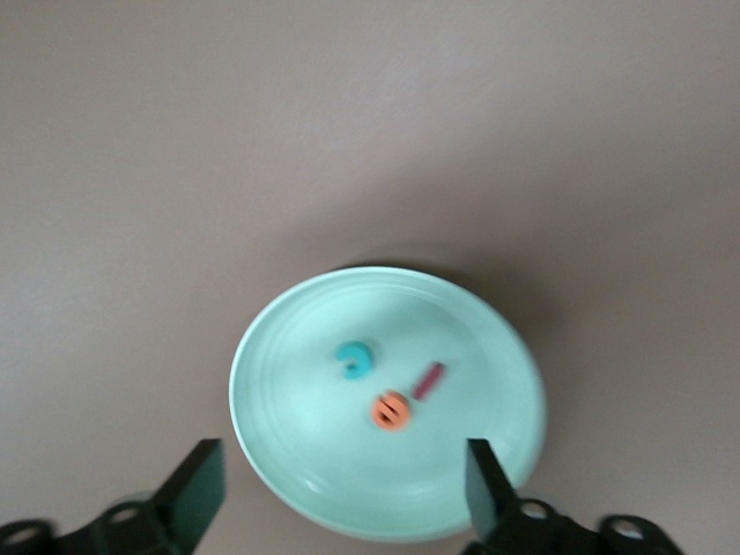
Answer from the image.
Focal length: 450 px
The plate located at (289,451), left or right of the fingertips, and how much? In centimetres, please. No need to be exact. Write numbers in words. Five centimetres left
